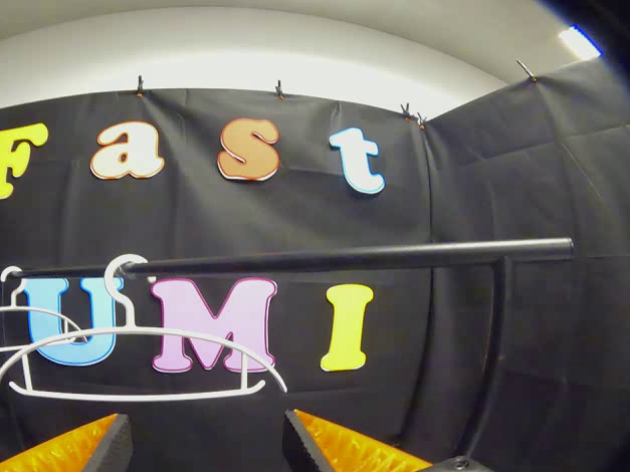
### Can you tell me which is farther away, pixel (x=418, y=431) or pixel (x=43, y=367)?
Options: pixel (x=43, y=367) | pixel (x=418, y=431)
pixel (x=418, y=431)

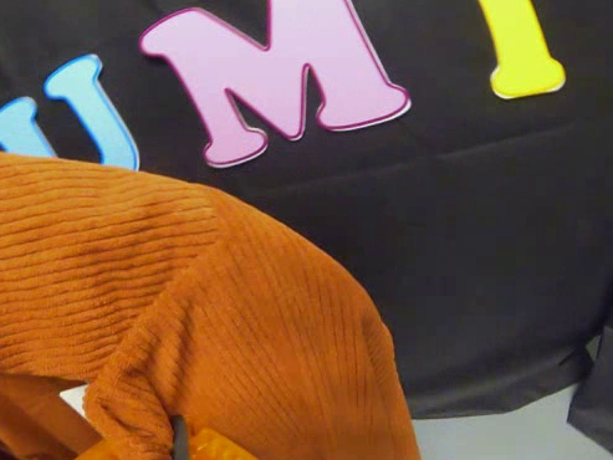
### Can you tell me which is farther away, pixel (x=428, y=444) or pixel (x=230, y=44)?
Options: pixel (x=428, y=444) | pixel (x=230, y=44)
pixel (x=428, y=444)

